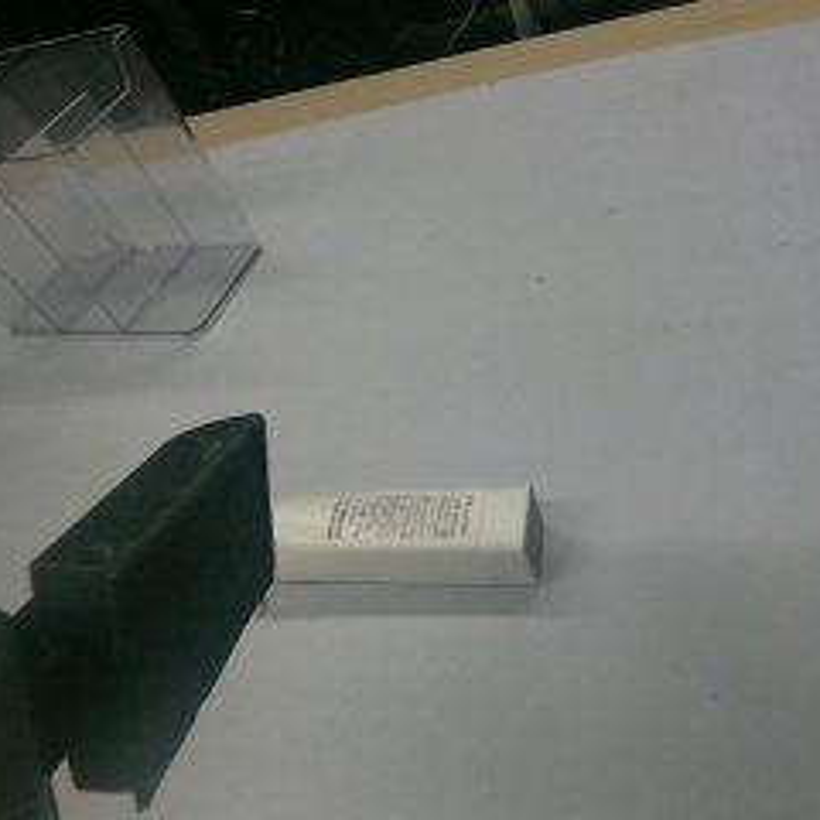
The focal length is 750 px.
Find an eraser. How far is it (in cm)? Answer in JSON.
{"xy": [421, 538], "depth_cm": 18.4}
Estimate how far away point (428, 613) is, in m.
0.195
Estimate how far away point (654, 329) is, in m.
0.235
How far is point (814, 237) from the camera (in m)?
0.241
